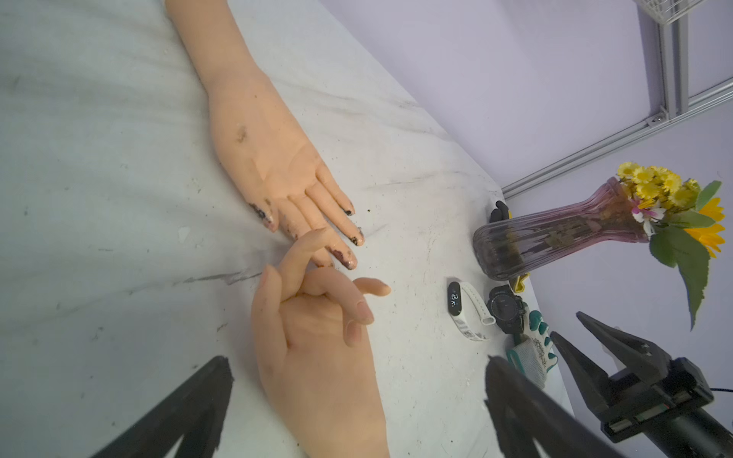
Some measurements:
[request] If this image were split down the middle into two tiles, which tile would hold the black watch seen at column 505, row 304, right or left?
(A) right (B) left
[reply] A
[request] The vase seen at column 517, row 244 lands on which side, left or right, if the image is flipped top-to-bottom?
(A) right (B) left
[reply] A
